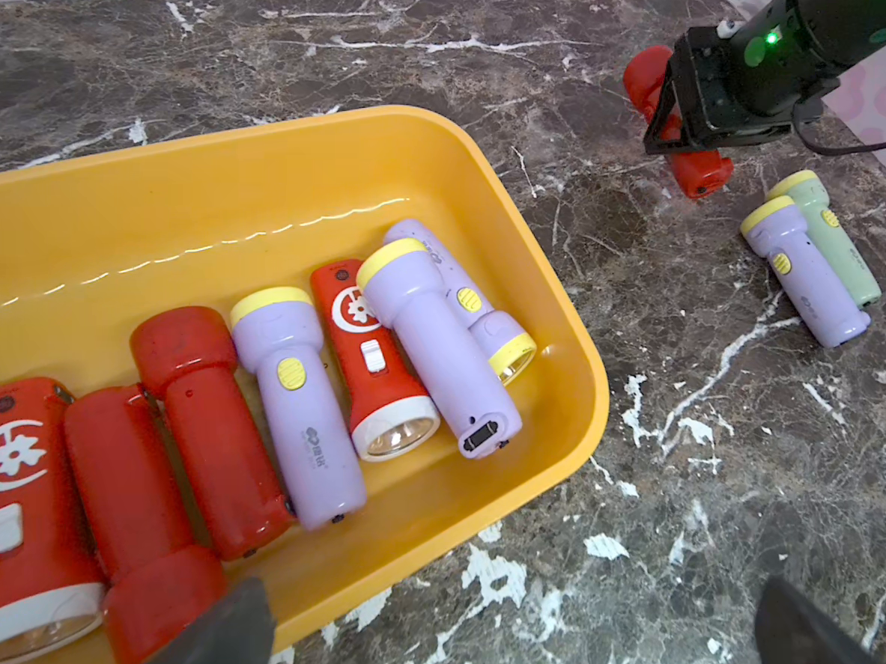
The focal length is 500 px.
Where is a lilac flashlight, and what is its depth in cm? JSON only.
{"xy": [400, 281], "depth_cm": 28.1}
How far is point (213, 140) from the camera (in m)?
0.285
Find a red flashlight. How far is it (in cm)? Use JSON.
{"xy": [185, 355], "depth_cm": 25.4}
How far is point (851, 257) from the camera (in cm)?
41.1
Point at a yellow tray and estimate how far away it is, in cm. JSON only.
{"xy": [15, 269], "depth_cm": 27.7}
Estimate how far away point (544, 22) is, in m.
0.535
